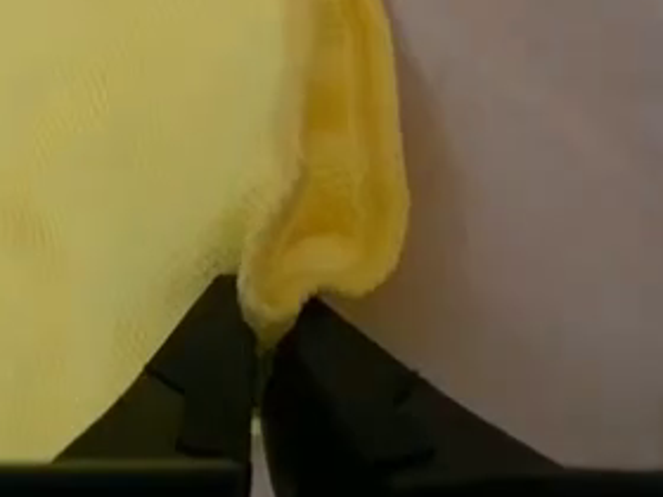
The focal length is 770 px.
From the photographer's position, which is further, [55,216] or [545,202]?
[55,216]

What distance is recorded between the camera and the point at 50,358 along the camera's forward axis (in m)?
0.151

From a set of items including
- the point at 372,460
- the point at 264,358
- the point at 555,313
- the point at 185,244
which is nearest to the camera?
the point at 372,460

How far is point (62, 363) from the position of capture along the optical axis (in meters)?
0.149

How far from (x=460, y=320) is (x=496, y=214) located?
17 millimetres

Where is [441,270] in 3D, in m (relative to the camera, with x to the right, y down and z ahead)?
(0.016, 0.003, 0.123)

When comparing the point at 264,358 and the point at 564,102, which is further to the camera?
the point at 564,102

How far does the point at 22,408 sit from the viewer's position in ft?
0.504

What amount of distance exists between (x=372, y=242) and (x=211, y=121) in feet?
0.121

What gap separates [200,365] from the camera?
76 millimetres

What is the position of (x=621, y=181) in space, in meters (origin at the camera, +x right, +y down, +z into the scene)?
(0.039, -0.010, 0.113)

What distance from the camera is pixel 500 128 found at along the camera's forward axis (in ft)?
0.394

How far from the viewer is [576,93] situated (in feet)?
0.381

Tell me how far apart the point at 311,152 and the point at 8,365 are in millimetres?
82

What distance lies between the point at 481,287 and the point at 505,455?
0.187 feet

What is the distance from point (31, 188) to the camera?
153 millimetres

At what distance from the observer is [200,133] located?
0.446 feet

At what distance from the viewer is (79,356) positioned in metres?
0.148

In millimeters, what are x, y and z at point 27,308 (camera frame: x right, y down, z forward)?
(-63, 13, 153)

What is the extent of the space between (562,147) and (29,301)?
10.5 centimetres

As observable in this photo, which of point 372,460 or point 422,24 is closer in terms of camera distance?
point 372,460

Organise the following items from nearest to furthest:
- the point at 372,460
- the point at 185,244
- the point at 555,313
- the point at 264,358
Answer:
the point at 372,460 < the point at 264,358 < the point at 555,313 < the point at 185,244
